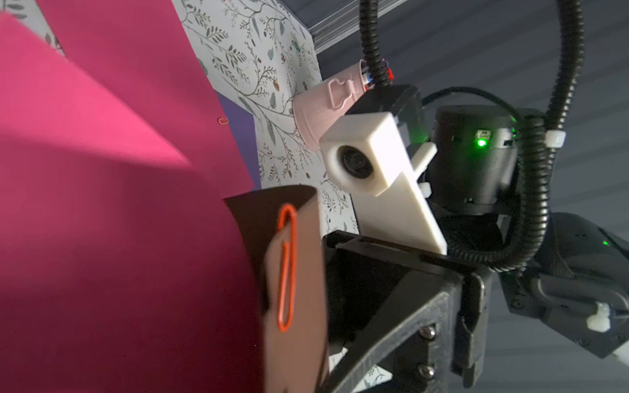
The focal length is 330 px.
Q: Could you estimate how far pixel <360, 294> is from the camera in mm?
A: 197 mm.
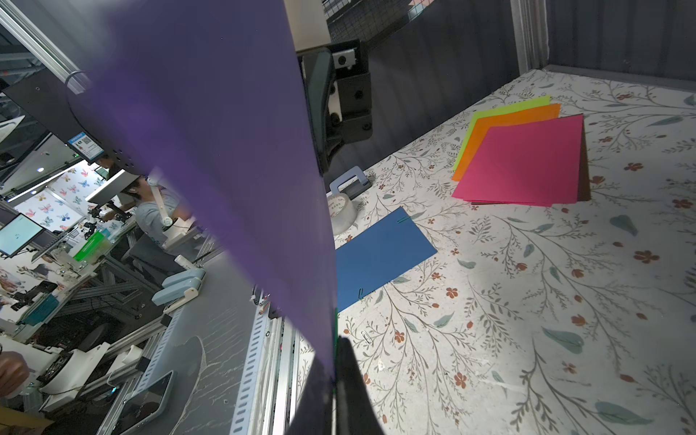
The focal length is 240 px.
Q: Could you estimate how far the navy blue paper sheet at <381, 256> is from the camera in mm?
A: 471 mm.
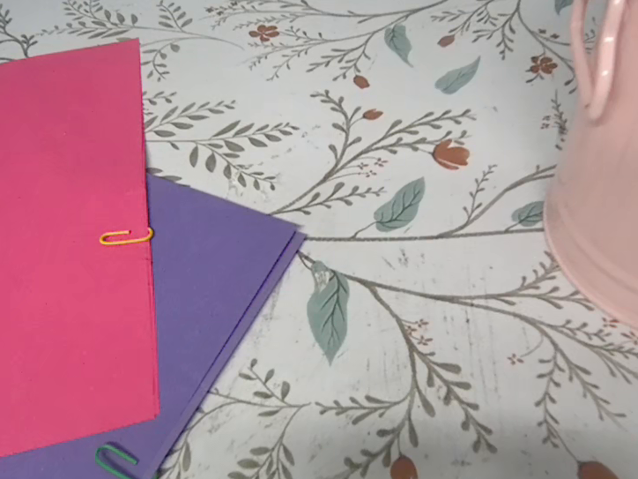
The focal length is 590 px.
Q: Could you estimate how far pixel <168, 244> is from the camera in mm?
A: 234 mm.
